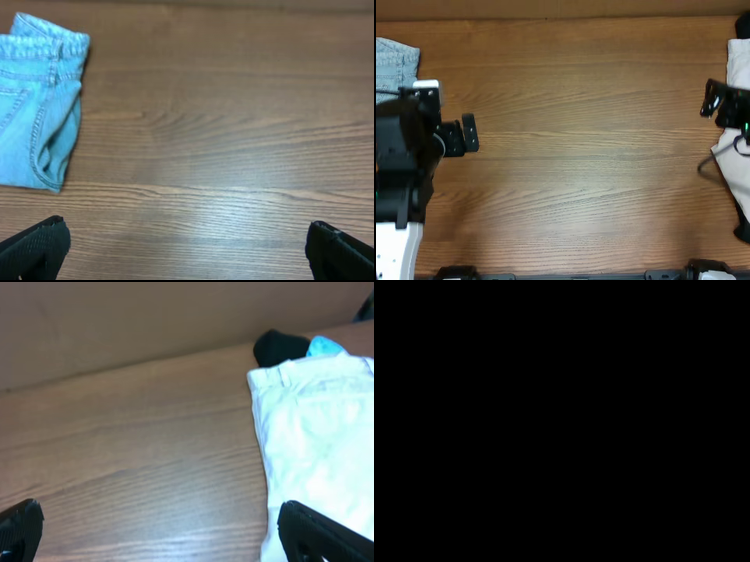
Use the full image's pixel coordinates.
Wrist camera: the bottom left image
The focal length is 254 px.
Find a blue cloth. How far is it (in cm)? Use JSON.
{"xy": [325, 346], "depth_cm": 48.8}
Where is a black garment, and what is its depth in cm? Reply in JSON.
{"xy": [279, 347], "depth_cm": 51.5}
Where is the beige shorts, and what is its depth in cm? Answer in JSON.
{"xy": [325, 438], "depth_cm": 38.1}
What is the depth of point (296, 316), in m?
0.548
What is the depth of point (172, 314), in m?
0.491
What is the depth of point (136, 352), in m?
0.566
